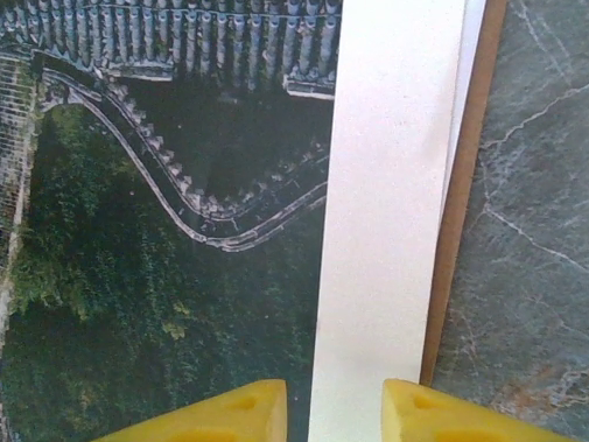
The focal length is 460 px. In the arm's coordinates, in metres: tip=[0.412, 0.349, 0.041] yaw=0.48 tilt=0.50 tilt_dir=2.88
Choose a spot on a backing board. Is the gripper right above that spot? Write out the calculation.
Backing board: at (465, 187)
Where the gripper would land: (357, 373)
Error right in the picture ≈ 0.022 m
Error up in the picture ≈ 0.044 m
Picture right, in the arm's axes = (cos(yaw), sin(yaw)) = (cos(0.48), sin(0.48)) = (0.887, 0.462)
Picture up, in the arm's axes = (-sin(yaw), cos(yaw)) = (-0.462, 0.887)
Move = error right * picture right + error up * picture up = 0.022 * (0.887, 0.462) + 0.044 * (-0.462, 0.887) = (-0.001, 0.049) m
New position = tip + move = (0.412, 0.349) + (-0.001, 0.049) = (0.411, 0.398) m
Length of the move = sqrt((-0.001)^2 + 0.049^2) = 0.049 m
Lined up (within 0.02 m)? 0.049 >= 0.02, so no
